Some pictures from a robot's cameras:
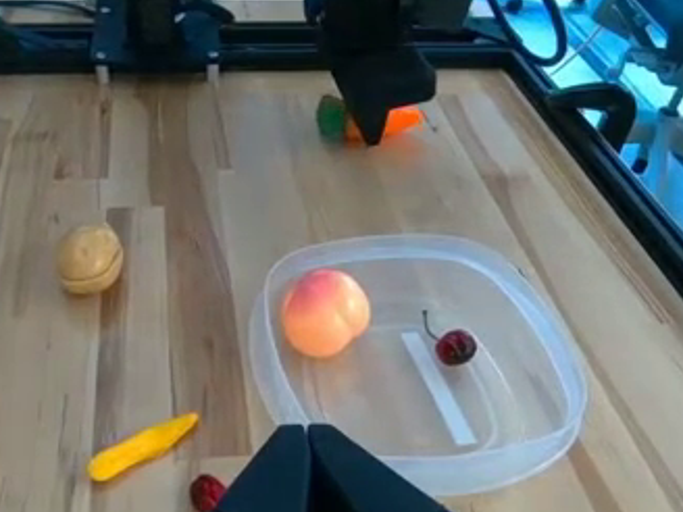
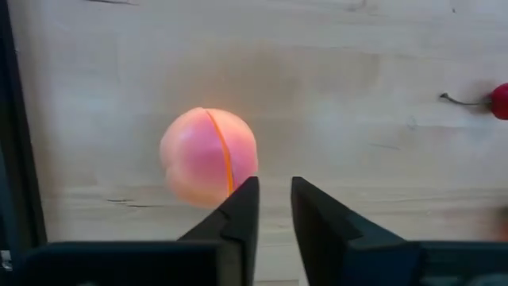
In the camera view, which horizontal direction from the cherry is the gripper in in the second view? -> left
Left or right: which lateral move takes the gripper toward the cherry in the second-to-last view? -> right
